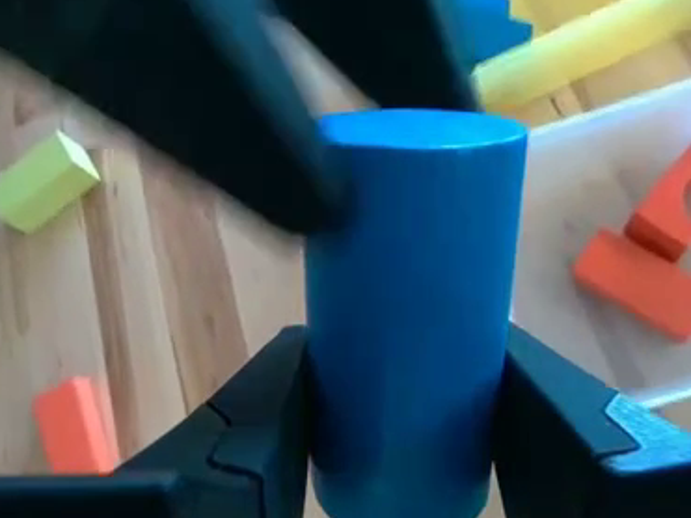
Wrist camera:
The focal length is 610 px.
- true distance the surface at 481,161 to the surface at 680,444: 3.8 centimeters
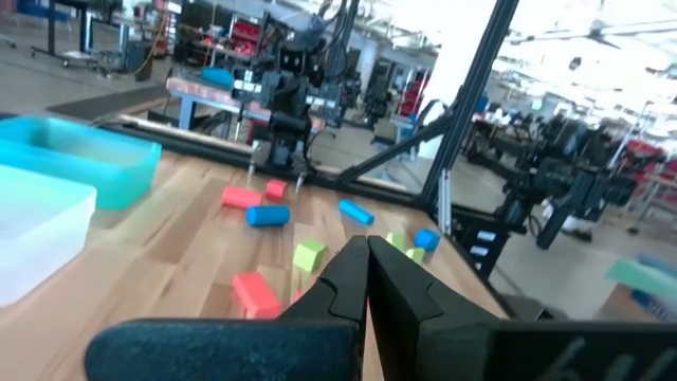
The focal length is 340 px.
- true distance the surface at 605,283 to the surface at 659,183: 147.7 centimeters
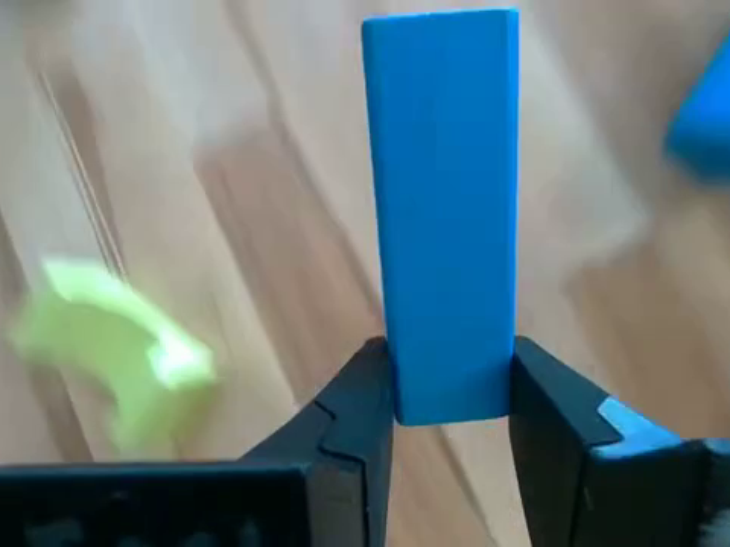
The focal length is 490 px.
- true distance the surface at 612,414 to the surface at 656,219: 11.0 centimeters
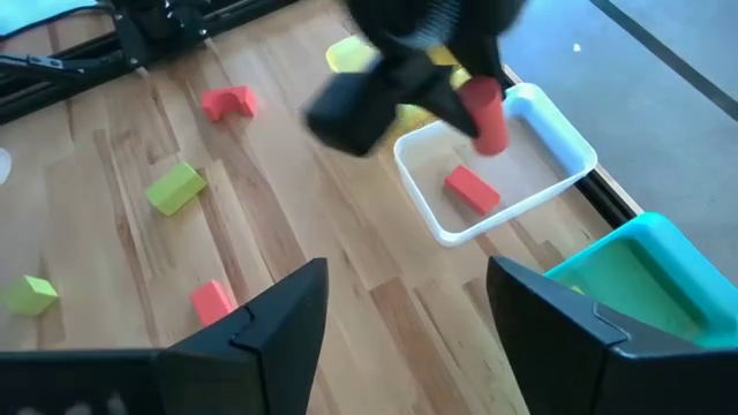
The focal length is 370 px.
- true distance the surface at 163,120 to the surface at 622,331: 58.9 centimeters
